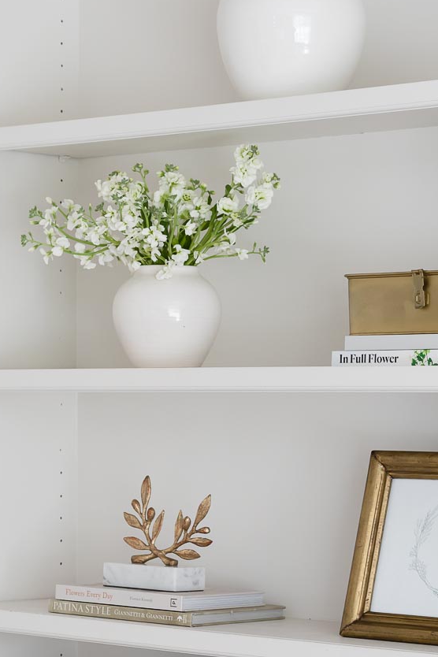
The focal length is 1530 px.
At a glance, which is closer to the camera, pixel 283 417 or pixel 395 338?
pixel 395 338

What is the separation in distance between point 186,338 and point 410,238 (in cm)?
37

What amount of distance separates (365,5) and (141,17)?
454 millimetres

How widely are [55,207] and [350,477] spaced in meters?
0.63

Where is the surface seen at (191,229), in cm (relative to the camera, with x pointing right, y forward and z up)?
(-4, 228, 15)

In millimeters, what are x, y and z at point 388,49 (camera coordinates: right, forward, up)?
(260, 2342, 427)

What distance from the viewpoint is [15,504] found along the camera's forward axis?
2588mm

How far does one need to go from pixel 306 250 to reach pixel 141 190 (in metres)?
0.29

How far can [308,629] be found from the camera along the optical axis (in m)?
2.25

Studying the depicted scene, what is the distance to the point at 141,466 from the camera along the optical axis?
8.60ft

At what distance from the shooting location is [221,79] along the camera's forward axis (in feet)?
8.32

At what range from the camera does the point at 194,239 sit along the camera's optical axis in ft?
7.59

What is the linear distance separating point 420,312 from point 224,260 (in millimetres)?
565

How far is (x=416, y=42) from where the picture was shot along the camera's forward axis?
2316 millimetres

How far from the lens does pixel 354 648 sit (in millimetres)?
2036

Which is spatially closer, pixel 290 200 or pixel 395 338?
pixel 395 338

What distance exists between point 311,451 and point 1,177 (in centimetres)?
70

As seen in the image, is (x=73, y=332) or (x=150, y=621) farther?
(x=73, y=332)

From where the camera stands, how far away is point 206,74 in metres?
2.55

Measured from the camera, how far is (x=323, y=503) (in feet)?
7.89

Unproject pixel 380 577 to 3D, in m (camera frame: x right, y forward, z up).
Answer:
(0.23, 2.15, -0.35)
